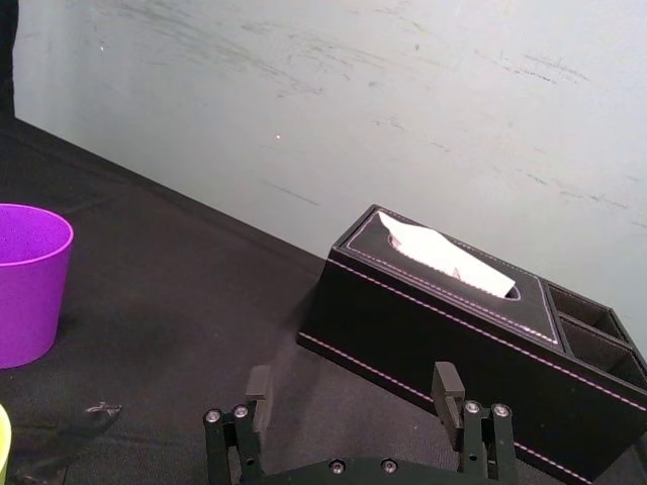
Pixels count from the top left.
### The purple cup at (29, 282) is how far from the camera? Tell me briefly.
Maybe 20.5 cm.

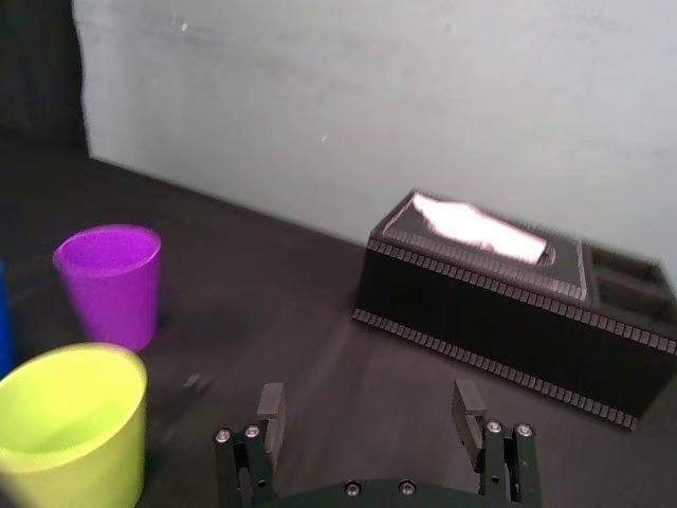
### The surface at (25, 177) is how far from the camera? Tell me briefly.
Maybe 54.9 cm.

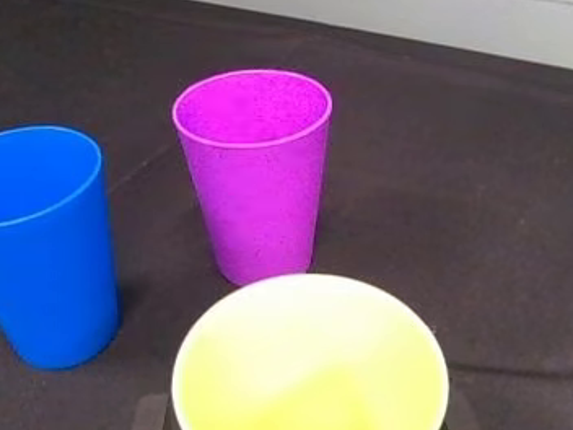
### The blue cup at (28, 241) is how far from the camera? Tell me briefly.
Maybe 20.7 cm.

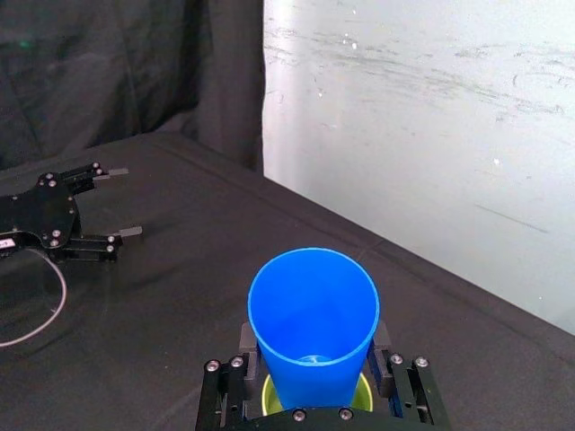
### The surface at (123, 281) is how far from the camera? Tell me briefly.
Maybe 41.0 cm.

